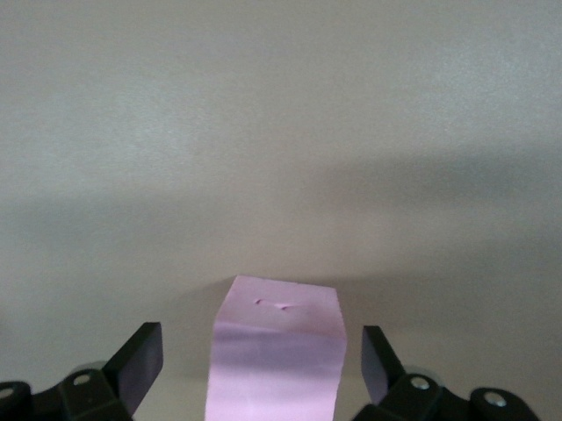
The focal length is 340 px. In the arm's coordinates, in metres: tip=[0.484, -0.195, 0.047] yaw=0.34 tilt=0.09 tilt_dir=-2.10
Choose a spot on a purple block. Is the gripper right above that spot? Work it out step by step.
Purple block: at (277, 351)
Where the gripper would land: (262, 342)
Offset right in the image ≈ 0.007 m
Offset up in the image ≈ 0.000 m
Image right, in the arm's axes = (cos(yaw), sin(yaw)) = (cos(0.34), sin(0.34)) = (0.943, 0.333)
Image up, in the arm's axes = (-sin(yaw), cos(yaw)) = (-0.333, 0.943)
Move = offset right × image right + offset up × image up = 0.007 × (0.943, 0.333) + 0.000 × (-0.333, 0.943) = (0.007, 0.002) m
Goal = tip + move = (0.484, -0.195) + (0.007, 0.002) = (0.491, -0.193) m
Distance to move = √(0.007² + 0.002²) = 0.007 m
Lined up (within 0.02 m)? 0.007 < 0.02, so yes
